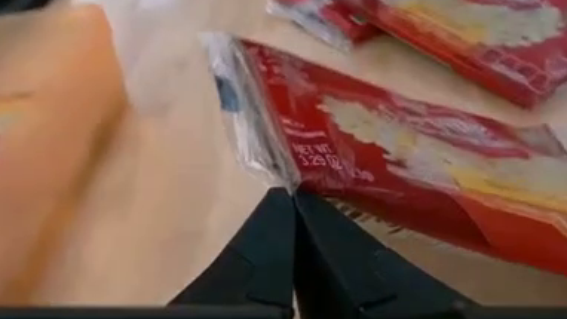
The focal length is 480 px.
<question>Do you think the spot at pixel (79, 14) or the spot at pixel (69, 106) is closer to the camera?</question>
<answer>the spot at pixel (69, 106)</answer>
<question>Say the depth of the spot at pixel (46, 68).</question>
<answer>32.1 cm</answer>
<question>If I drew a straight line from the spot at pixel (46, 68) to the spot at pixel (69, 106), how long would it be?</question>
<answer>9.2 cm</answer>
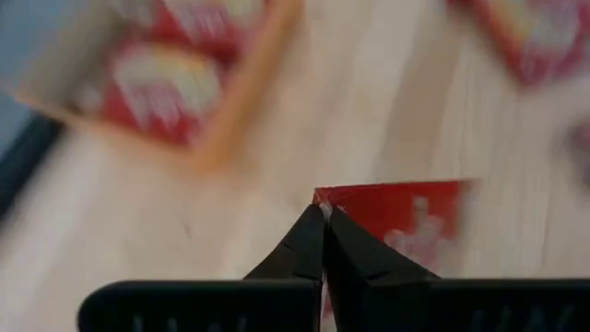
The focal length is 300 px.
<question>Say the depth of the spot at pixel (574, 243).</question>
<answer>22.7 cm</answer>
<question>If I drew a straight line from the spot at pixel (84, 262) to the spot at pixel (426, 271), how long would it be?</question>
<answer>29.2 cm</answer>
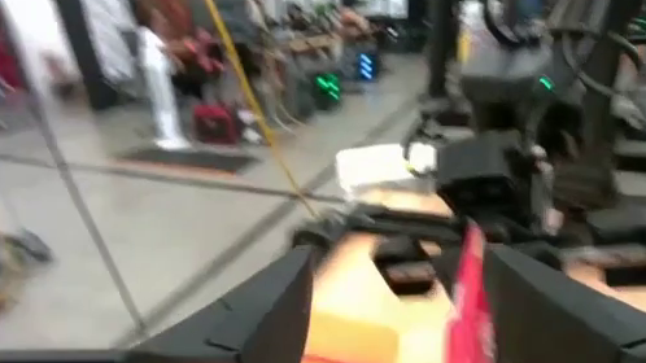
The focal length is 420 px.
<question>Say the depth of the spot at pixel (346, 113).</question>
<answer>508.3 cm</answer>
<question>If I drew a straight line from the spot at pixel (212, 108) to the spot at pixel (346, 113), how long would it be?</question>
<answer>163.7 cm</answer>
